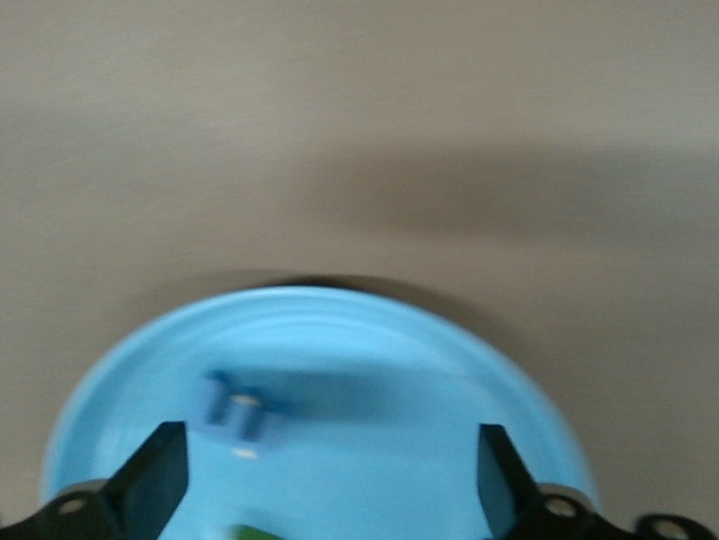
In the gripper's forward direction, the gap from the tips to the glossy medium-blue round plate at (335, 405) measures 0.029 m.
